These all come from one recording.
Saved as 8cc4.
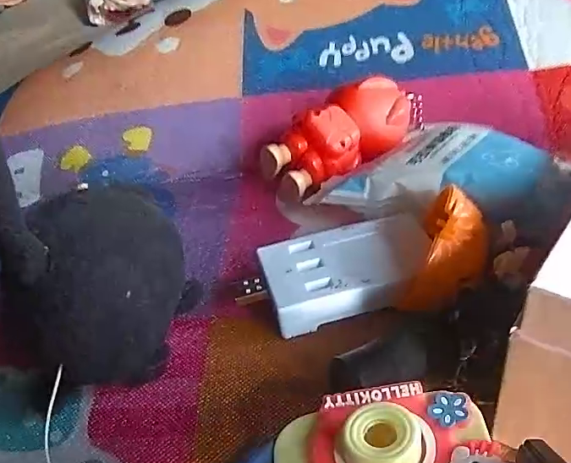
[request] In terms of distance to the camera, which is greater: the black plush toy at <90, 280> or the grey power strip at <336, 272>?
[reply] the grey power strip
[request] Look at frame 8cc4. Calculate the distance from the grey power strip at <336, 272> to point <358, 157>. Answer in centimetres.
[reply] around 9.9 cm
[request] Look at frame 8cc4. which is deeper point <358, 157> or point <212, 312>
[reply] point <358, 157>
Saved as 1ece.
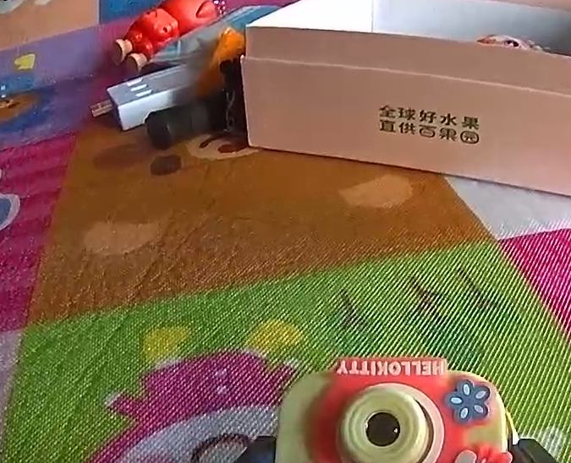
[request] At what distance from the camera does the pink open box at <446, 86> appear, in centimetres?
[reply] around 27.7 cm
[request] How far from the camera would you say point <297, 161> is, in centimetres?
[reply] around 32.5 cm
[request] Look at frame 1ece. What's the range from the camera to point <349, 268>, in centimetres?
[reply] around 24.3 cm
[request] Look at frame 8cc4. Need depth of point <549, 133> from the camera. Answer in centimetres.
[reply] around 37.0 cm
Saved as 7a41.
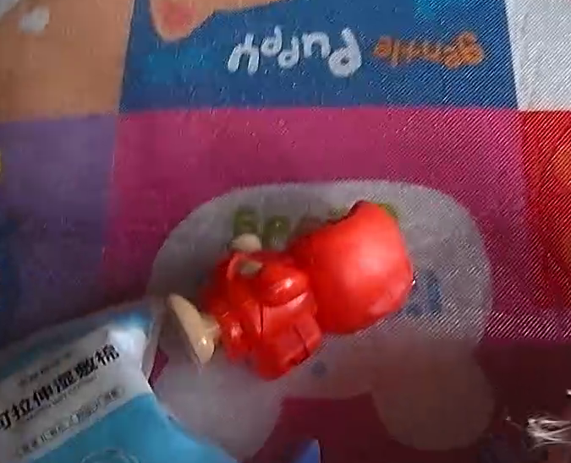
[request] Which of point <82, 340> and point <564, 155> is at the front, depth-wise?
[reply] point <82, 340>
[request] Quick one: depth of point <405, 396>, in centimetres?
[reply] around 23.2 cm
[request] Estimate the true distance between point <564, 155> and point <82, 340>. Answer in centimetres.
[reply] around 22.6 cm
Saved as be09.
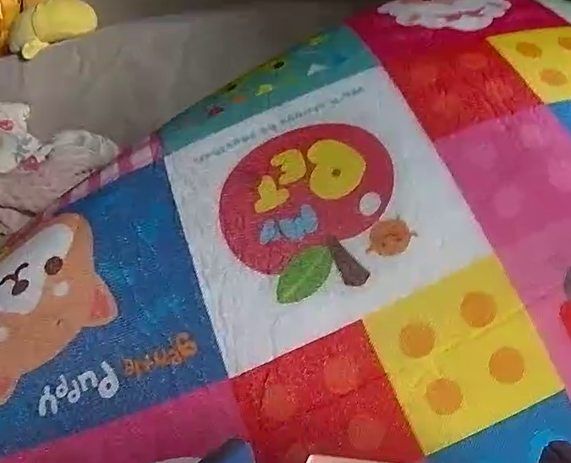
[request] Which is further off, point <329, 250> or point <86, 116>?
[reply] point <86, 116>
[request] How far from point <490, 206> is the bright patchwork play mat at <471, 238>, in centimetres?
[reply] around 2.8 cm
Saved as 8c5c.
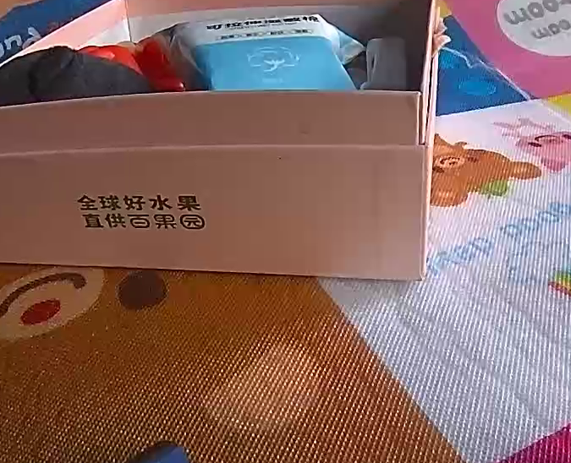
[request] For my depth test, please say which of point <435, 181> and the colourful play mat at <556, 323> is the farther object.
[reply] point <435, 181>
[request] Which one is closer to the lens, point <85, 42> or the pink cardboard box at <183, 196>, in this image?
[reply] the pink cardboard box at <183, 196>
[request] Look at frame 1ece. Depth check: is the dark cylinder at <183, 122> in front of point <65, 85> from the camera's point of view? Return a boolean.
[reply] true
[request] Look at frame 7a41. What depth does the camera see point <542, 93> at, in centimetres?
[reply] around 28.6 cm
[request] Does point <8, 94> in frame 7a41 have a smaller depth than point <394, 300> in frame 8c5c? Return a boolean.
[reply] false
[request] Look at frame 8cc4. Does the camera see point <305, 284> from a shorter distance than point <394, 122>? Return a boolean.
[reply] true
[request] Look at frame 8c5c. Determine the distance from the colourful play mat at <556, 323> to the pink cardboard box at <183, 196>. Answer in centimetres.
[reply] around 12.8 cm
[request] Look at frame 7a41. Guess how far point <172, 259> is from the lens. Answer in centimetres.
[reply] around 27.7 cm
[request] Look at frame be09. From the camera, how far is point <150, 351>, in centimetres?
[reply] around 42.6 cm
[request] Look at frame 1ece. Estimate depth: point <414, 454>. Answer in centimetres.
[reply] around 11.1 cm
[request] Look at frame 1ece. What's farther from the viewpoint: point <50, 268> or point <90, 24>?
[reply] point <90, 24>
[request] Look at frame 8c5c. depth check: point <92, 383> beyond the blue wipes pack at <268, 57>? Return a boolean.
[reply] false
